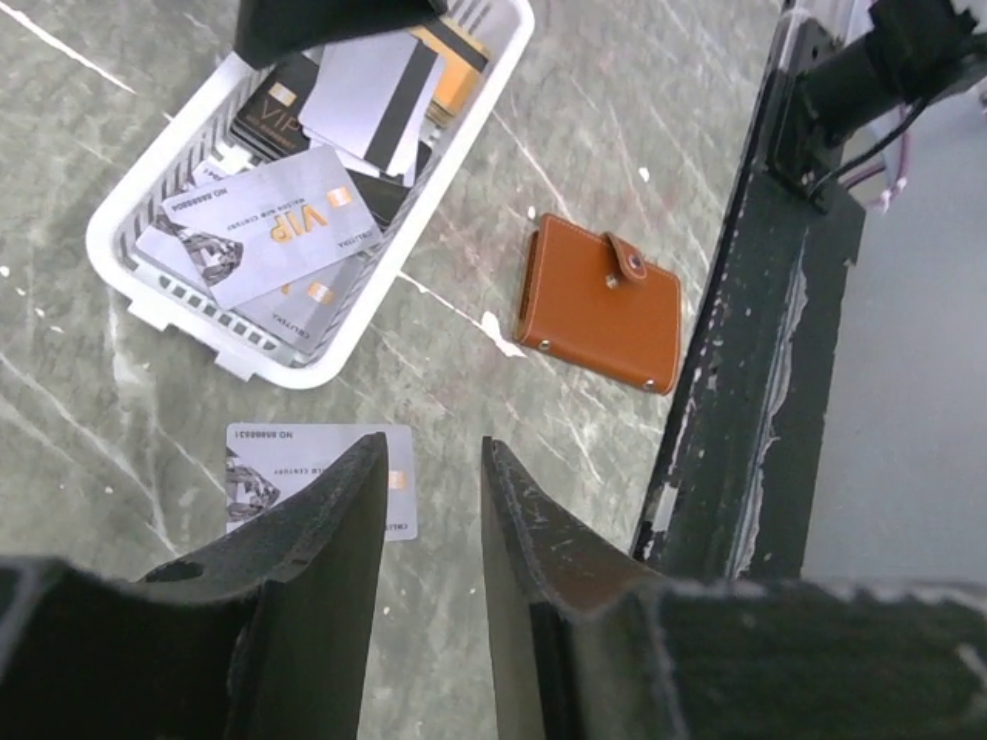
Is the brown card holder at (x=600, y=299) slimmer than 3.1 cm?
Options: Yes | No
No

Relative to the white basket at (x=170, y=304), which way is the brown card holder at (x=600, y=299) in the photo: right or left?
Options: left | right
right

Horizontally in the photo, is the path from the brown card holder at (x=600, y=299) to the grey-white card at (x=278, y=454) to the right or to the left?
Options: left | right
left

